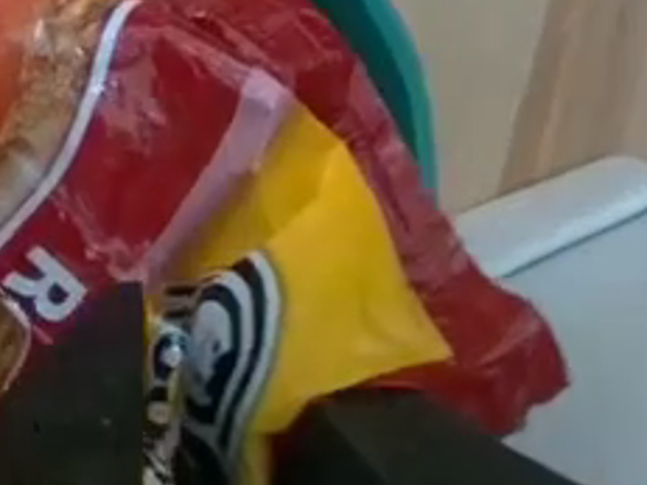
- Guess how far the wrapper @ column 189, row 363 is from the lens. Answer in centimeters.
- Roughly 8.4 centimeters from the viewpoint.
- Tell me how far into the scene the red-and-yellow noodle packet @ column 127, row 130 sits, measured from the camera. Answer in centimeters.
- It's about 8.9 centimeters away.
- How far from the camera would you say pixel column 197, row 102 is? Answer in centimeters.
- Somewhere near 8.6 centimeters.
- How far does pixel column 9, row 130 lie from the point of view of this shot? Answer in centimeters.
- Around 9.4 centimeters.
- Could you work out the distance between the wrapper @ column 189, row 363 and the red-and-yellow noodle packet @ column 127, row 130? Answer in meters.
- Straight line: 0.024 meters.
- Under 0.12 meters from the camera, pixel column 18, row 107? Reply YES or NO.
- YES
